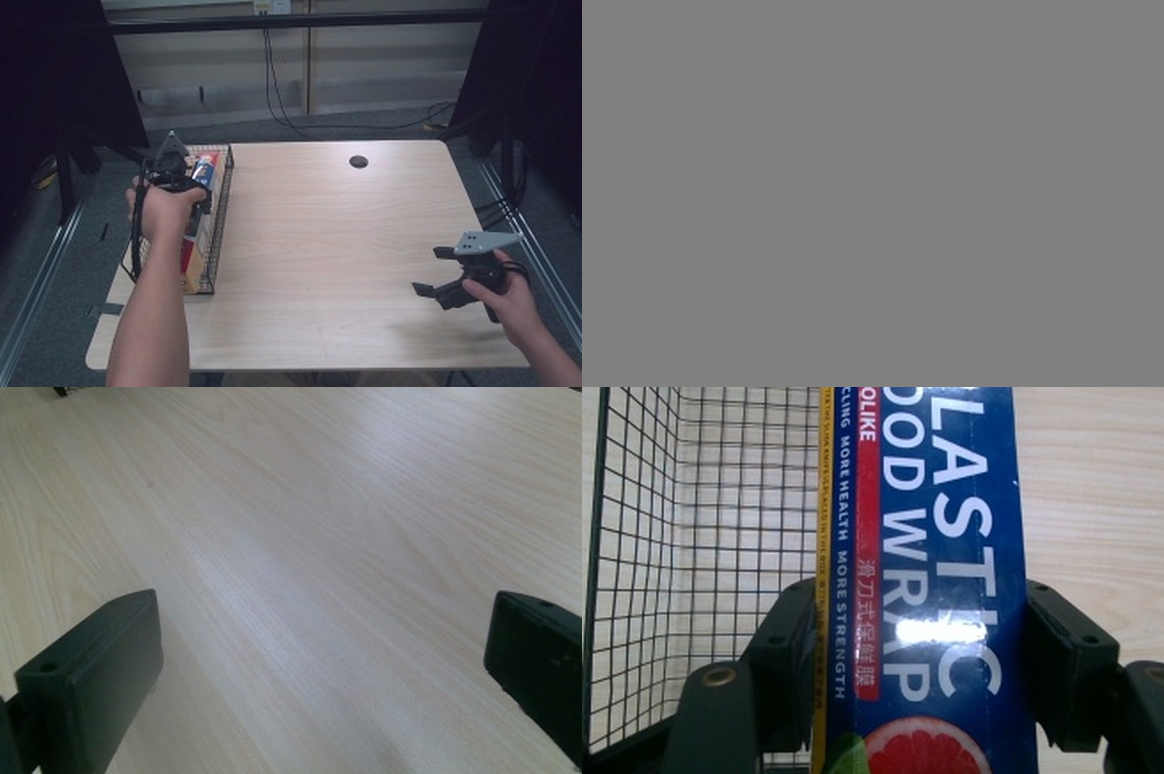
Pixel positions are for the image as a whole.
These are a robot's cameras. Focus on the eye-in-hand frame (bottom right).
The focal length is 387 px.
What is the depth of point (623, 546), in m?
0.228
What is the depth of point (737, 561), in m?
0.235
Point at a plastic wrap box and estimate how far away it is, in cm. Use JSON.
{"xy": [927, 583], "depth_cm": 7.9}
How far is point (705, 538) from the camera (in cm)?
23.4
